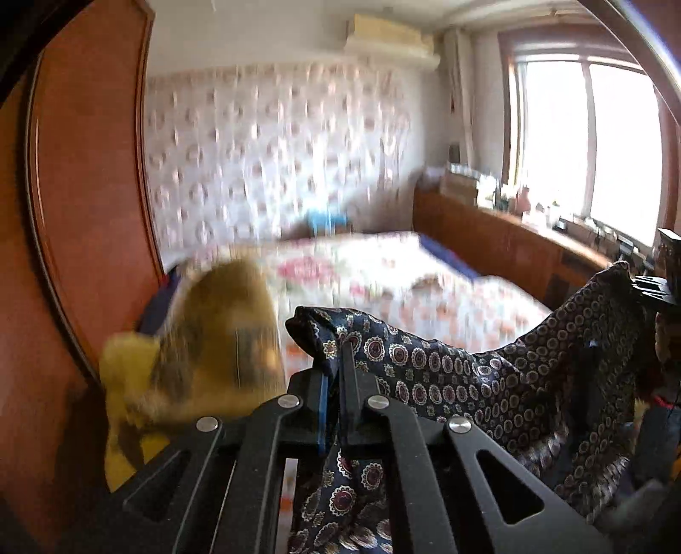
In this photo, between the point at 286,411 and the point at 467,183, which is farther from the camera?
the point at 467,183

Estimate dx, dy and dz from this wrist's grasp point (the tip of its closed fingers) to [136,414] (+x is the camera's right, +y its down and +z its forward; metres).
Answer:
(-0.211, 0.101, 0.068)

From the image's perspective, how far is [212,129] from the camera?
5.134 ft

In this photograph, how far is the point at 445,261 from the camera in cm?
133.2

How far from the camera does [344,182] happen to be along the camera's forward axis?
2.095 metres

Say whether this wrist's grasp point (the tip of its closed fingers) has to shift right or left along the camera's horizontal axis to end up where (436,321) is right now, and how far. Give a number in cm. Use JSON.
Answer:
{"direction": "right", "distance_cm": 18.1}

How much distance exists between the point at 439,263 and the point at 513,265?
63.0 centimetres

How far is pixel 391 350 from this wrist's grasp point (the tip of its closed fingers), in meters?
0.038

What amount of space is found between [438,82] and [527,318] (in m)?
2.541

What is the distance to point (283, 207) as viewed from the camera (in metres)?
2.033

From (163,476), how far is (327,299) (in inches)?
37.96

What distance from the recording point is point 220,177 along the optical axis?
175.9 cm

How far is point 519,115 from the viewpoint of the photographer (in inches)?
54.17

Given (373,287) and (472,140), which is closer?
(373,287)

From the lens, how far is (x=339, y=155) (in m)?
1.973

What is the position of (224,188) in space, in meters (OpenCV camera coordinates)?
(-0.844, -0.763, 1.807)

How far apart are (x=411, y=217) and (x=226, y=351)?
7.979 feet

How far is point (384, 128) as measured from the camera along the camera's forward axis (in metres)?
1.954

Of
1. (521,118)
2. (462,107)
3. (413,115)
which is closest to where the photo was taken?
(521,118)

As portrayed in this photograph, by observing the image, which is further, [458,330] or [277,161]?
[277,161]

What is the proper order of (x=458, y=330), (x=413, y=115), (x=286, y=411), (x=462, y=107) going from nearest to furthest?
(x=286, y=411) < (x=458, y=330) < (x=462, y=107) < (x=413, y=115)

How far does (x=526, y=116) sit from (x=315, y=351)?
2445mm

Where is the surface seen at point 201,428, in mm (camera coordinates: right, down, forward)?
(-38, 40, 60)

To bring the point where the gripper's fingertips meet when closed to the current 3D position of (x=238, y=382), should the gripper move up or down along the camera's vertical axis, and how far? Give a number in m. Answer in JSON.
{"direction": "down", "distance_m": 0.063}

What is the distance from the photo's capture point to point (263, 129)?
5.569ft

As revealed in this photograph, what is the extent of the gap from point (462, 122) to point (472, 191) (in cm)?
76.2

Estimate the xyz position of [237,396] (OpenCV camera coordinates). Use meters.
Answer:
(-0.095, 0.108, 0.231)
